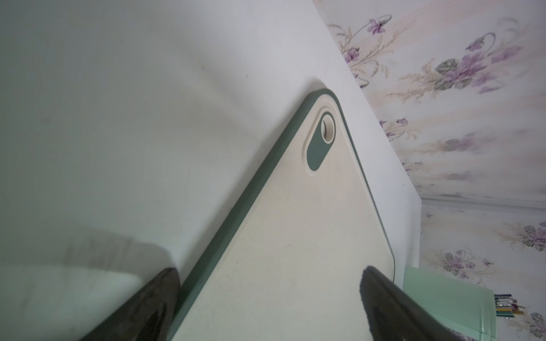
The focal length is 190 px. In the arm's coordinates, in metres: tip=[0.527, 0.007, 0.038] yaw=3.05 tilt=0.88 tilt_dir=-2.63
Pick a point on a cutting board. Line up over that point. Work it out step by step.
Cutting board: at (272, 283)
Spot straight below the gripper: (234, 254)
Error right in the image: about 0.035 m
Error up in the image: about -0.032 m
Image right, in the arm's axes = (cos(yaw), sin(yaw)) = (cos(3.05), sin(3.05)) = (-0.996, 0.091)
Image up, in the arm's axes = (-sin(yaw), cos(yaw)) = (-0.091, -0.996)
Move = error right * image right + error up * image up = 0.035 * (-0.996, 0.091) + (-0.032) * (-0.091, -0.996) = (-0.032, 0.035) m
Target = tip + move = (0.527, 0.007) + (-0.032, 0.035) = (0.495, 0.042) m
Length of the move = sqrt((-0.032)^2 + 0.035^2) = 0.047 m
Lined up before moving (within 0.02 m)? 0.047 >= 0.02, so no
